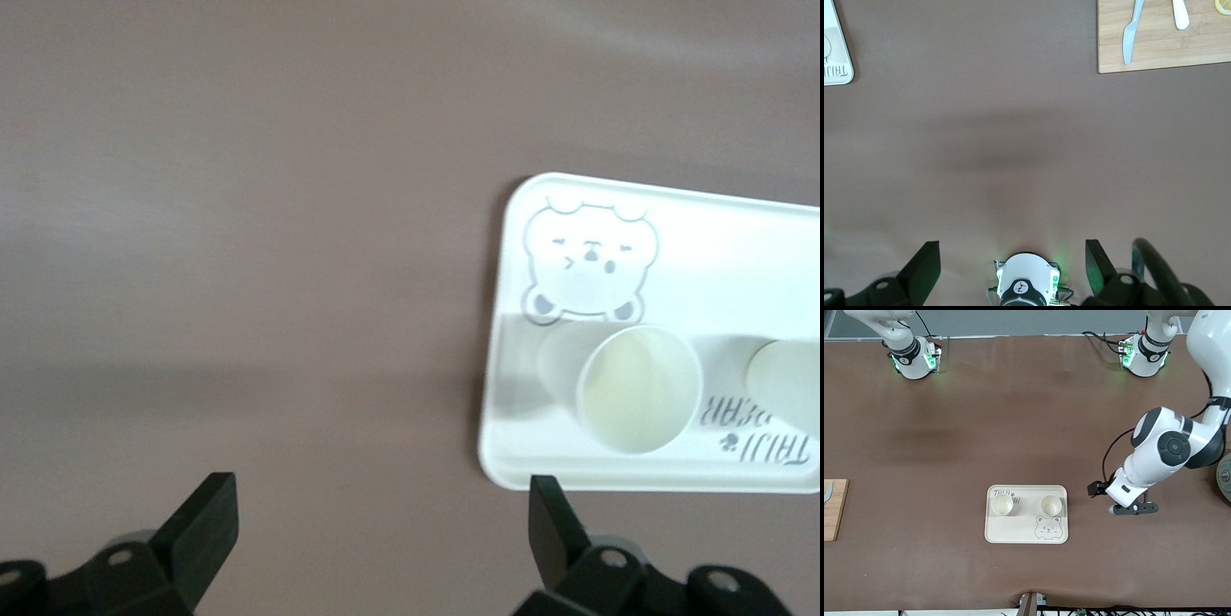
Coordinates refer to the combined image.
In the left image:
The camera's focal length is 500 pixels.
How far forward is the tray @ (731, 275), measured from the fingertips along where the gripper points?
About 20.9 centimeters along the axis.
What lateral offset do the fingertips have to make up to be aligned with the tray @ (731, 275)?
About 24.6 centimeters to the right, I think.
